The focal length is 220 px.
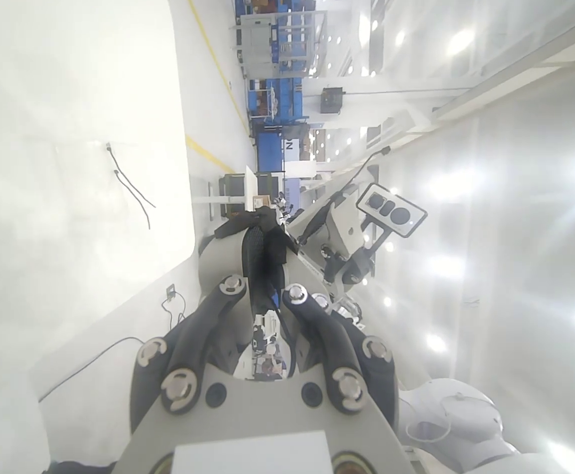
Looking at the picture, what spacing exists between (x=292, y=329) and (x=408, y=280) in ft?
19.426

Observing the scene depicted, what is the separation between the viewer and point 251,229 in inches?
5.81

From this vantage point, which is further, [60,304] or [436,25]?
[436,25]

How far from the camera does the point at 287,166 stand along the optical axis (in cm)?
585.1

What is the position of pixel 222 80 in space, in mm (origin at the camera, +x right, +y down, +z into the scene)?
(-937, -2215, 3076)

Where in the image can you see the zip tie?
[131, 192]

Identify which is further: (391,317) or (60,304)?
(391,317)

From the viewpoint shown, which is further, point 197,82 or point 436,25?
point 436,25

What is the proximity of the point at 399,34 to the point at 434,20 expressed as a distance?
2.306ft

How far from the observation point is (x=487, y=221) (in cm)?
409.9

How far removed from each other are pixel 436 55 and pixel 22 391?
6373 mm

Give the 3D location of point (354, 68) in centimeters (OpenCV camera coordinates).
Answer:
(152.2, -392.9, 532.8)

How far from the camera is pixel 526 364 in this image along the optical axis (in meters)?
3.624

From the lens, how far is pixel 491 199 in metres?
4.058

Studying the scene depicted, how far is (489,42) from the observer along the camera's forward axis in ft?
12.495

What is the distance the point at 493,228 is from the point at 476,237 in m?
0.268

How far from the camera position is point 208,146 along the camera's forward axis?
2.548 meters

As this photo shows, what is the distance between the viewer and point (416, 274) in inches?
201.63
